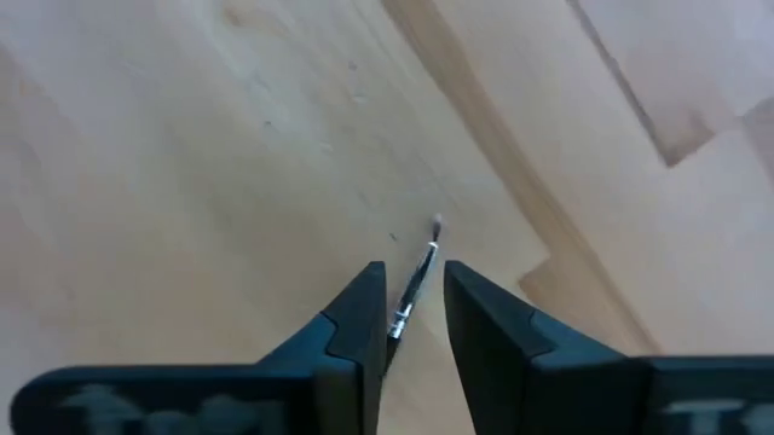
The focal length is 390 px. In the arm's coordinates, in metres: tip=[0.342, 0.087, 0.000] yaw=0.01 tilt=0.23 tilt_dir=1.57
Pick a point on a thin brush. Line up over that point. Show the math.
Thin brush: pixel (421, 266)
Going straight down, the gripper lands at: (418, 267)
Error right in the image ≈ 0.001 m
Error up in the image ≈ 0.001 m
Image right, in the arm's axes = (cos(yaw), sin(yaw)) = (cos(0.01), sin(0.01)) = (1.000, 0.010)
Image up, in the arm's axes = (-sin(yaw), cos(yaw)) = (-0.010, 1.000)
Move = error right × image right + error up × image up = 0.001 × (1.000, 0.010) + 0.001 × (-0.010, 1.000) = (0.001, 0.001) m
Target = tip + move = (0.342, 0.087) + (0.001, 0.001) = (0.343, 0.088) m
Distance to move = √(0.001² + 0.001²) = 0.001 m
Already lined up (within 0.02 m)? 0.001 < 0.02, so yes
